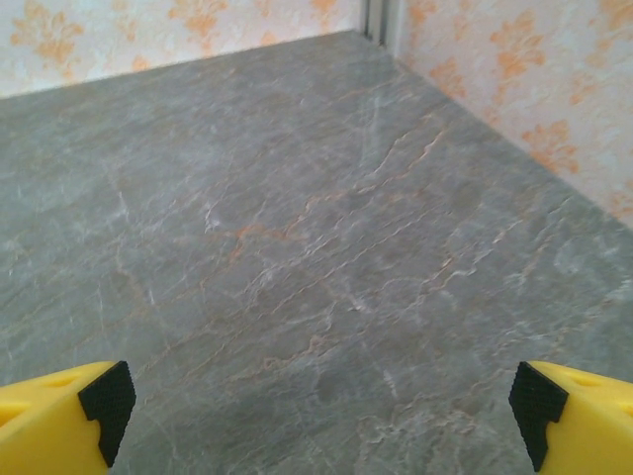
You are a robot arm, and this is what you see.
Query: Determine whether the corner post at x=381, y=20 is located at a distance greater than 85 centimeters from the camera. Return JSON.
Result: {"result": false}
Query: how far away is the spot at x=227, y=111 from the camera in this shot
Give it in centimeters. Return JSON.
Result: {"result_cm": 32.6}
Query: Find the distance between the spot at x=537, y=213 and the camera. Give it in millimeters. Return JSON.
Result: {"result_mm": 235}
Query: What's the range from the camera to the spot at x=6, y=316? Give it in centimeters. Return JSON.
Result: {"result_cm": 19.4}
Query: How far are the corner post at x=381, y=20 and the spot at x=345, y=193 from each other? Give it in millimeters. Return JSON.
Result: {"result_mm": 311}
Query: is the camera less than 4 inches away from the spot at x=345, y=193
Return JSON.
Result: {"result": false}
